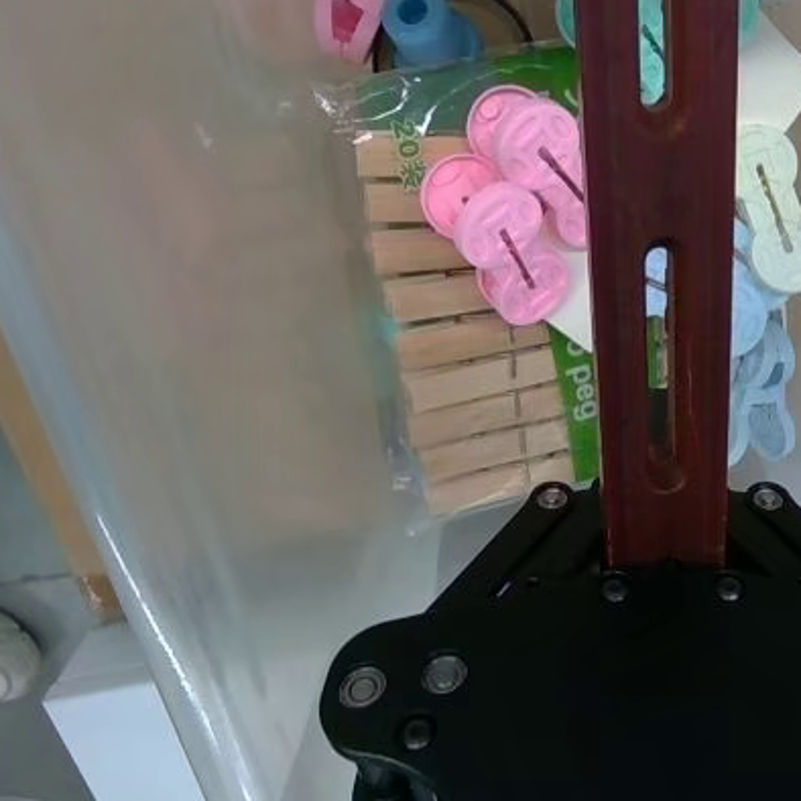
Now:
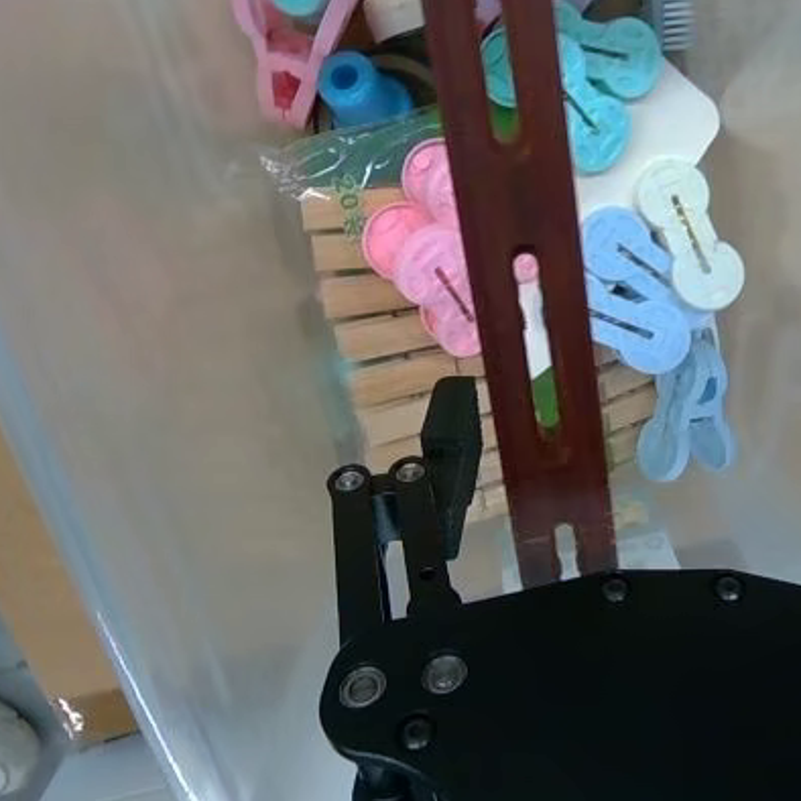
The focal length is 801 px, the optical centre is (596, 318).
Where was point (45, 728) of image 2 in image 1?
[46, 641]
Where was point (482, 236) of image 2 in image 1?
moved
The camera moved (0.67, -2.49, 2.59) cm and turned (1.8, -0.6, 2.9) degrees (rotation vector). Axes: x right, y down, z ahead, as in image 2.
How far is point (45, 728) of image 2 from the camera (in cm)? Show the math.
Match in image 1: (46, 641)
Lens distortion: small
Corrected for the turn = (46, 641) rotated by (-1.8, 0.6, -2.9) degrees = (69, 696)
Shift in y = 696 - 728 = -32 px
Pixels from centre = 696 - 318 = 378 px
Depth = (focal length * move down - pixels from centre * move ahead) / shift = (801 * (-2.49) - 378 * 2.59) / (-32) = (-1994.49 - 979.02) / (-32) = -2973.51 / (-32) = 92.9 cm
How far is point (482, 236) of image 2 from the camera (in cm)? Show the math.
Match in image 1: it moved, so can't triangulate
Depth by eye: about 11.4 cm
